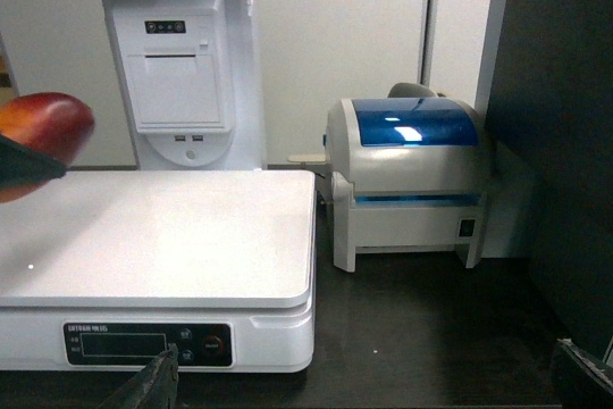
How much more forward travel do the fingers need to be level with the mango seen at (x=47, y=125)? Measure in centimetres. 26.1 cm.
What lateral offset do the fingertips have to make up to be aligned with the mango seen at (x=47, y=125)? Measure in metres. 0.212 m left.
